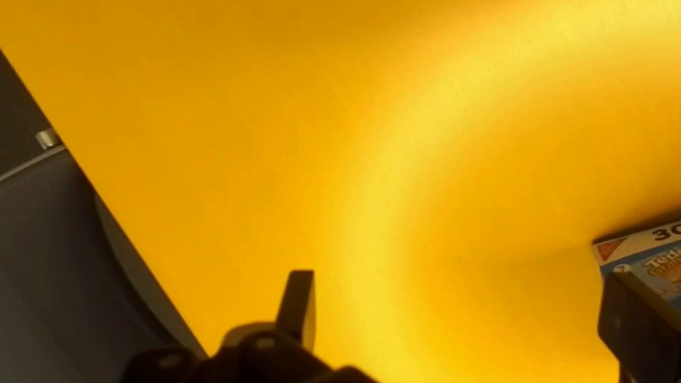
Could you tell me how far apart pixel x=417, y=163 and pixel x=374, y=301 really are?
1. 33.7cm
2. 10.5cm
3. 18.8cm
3

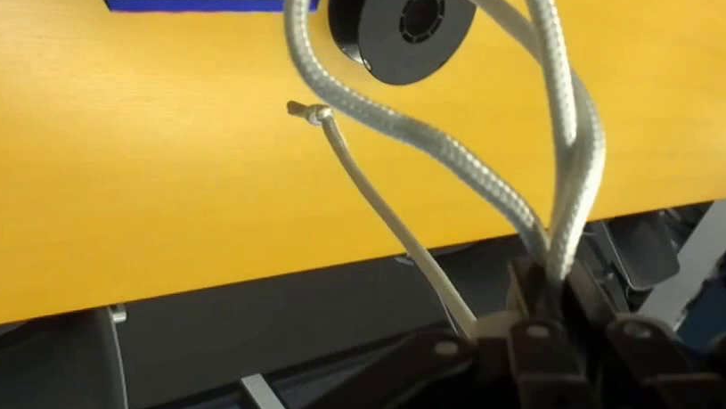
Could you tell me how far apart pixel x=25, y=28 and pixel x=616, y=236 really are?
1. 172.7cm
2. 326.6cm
1

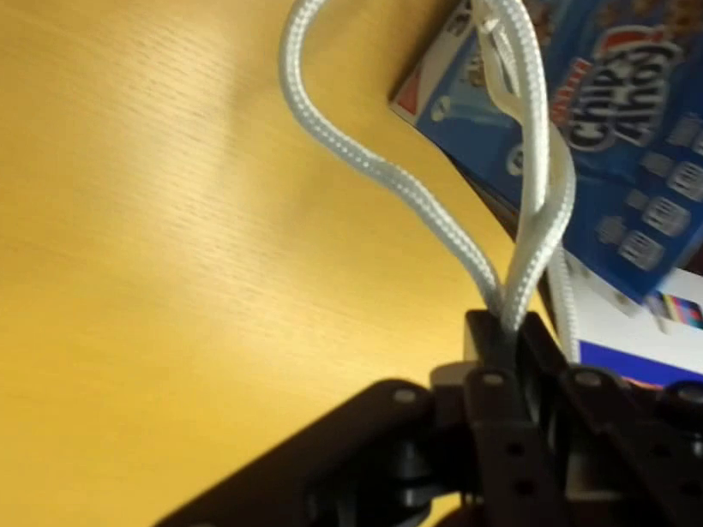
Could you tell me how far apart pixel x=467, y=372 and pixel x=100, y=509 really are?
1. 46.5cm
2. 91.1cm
1

